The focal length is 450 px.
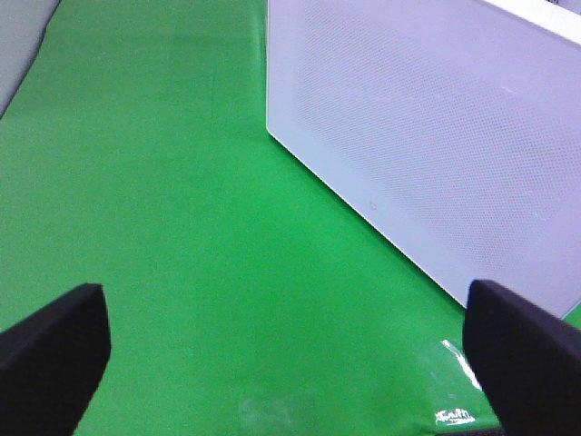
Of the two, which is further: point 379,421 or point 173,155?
point 173,155

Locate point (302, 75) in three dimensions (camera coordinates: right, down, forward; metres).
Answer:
(0.012, -0.108, 0.397)

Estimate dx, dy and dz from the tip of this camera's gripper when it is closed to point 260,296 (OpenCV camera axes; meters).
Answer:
(-0.024, 0.052, 0.262)

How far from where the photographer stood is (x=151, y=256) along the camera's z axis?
0.41 m

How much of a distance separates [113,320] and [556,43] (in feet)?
1.16

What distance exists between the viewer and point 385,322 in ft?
1.22

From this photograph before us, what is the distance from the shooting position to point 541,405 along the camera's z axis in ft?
0.30

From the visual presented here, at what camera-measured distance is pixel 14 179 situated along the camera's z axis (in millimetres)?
463

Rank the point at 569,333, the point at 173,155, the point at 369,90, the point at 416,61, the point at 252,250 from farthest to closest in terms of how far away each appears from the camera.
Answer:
1. the point at 173,155
2. the point at 252,250
3. the point at 369,90
4. the point at 416,61
5. the point at 569,333

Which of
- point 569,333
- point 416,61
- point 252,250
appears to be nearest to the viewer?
point 569,333

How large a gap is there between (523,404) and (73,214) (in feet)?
1.40

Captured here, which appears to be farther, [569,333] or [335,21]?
[335,21]

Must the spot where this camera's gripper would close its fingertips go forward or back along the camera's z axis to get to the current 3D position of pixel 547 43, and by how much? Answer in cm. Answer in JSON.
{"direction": "forward", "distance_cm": 9.9}

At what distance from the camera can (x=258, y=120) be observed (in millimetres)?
533

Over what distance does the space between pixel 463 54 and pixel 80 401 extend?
25.2 cm

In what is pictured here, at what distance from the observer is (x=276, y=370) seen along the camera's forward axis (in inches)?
13.53

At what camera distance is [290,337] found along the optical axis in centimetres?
36.1

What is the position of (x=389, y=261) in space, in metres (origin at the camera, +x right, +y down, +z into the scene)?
(0.093, 0.058, 0.411)

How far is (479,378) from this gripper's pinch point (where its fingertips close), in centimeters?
5.1

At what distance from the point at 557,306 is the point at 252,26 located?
54.8 centimetres

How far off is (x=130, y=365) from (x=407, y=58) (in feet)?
0.98

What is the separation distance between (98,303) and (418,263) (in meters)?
0.33

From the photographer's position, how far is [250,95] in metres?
0.56

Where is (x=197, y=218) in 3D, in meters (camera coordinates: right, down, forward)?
(-0.089, 0.020, 0.436)

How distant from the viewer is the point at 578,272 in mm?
267

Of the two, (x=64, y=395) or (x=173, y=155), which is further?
(x=173, y=155)

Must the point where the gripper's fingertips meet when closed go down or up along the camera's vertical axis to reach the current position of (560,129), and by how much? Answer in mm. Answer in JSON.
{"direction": "up", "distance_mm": 67}
